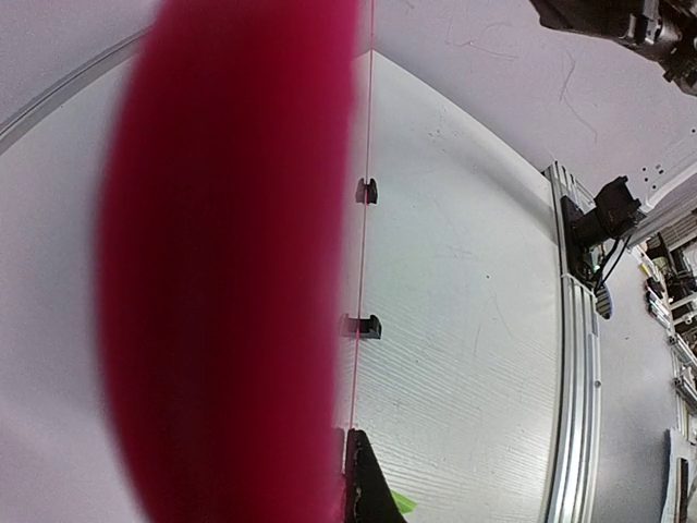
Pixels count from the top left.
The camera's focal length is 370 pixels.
Relative to the camera, the spot at 591,386 sits at a depth of 0.430 m.
From the camera's viewpoint, the closer of the spot at 494,259 and the spot at 63,289 is the spot at 63,289.
The camera is separated from the spot at 574,368 by 0.435 m.
Between the spot at 402,270 and the spot at 576,180, the one that comes first in depth is the spot at 402,270.
A string stretched from the spot at 509,39 to the spot at 576,180 would measure 0.352 m.
The straight-line distance between the spot at 402,270 and the spot at 591,386 is 0.349 m.
The spot at 509,39 has a depth from the camera of 0.540 m.
The spot at 63,289 and the spot at 494,259 are 0.489 m apart.
